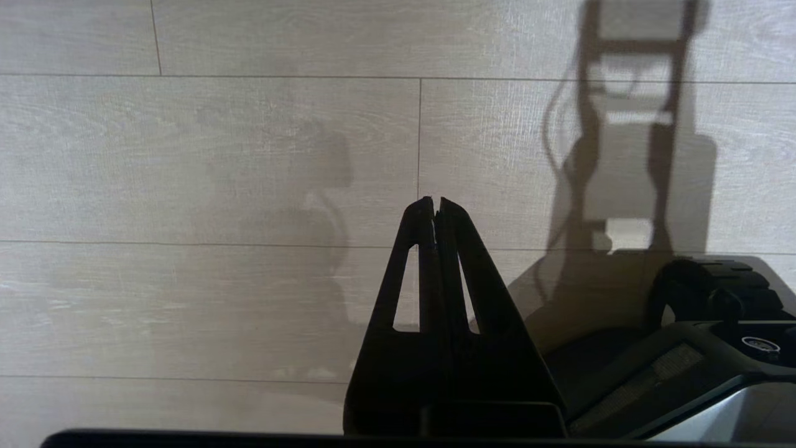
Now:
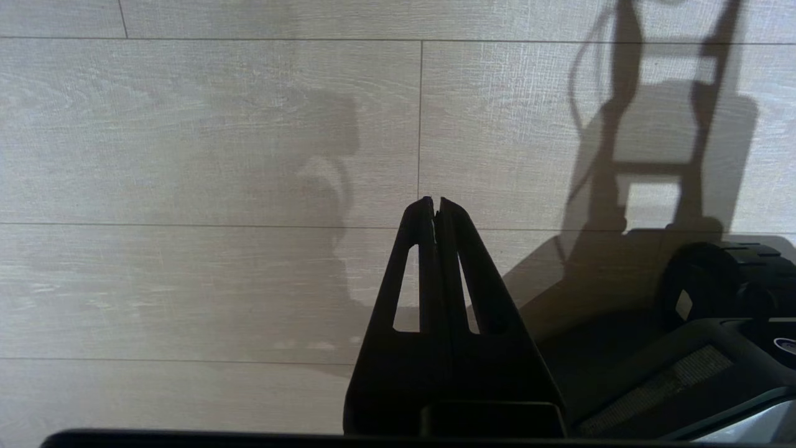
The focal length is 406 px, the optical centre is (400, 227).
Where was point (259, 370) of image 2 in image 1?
[263, 389]
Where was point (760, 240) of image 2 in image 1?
[736, 258]
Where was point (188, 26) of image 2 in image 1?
[214, 65]
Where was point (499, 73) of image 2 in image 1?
[489, 106]
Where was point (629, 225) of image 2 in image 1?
[614, 246]
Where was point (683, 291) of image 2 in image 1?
[666, 305]
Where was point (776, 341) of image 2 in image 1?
[744, 339]
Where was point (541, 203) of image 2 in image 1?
[531, 224]
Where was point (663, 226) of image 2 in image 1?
[645, 247]
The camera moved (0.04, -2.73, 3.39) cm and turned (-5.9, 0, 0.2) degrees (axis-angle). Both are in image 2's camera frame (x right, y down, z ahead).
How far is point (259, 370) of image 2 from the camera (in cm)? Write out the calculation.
In image 1: (263, 389)
Lens distortion: small
Without the rotation = (263, 389) rotated by (5.9, 0, -0.2) degrees = (268, 343)
Shift in y = 343 − 370 = -27 px
Pixels from centre = 343 − 227 = 116 px
Depth = (focal length × move down − pixels from centre × move ahead) ÷ shift = (406 × (-2.73) − 116 × 3.39) ÷ (-27) = (-1108.38 − 393.24) ÷ (-27) = -1501.62 ÷ (-27) = 55.6 cm
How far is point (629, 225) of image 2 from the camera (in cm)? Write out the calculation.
In image 1: (614, 246)
Lens distortion: small
Without the rotation = (614, 246) rotated by (5.9, 0, -0.2) degrees = (614, 203)
Shift in y = 203 − 225 = -22 px
Pixels from centre = 203 − 227 = -24 px
Depth = (focal length × move down − pixels from centre × move ahead) ÷ shift = (406 × (-2.73) − (-24) × 3.39) ÷ (-22) = (-1108.38 − (-81.36)) ÷ (-22) = -1027.02 ÷ (-22) = 46.7 cm
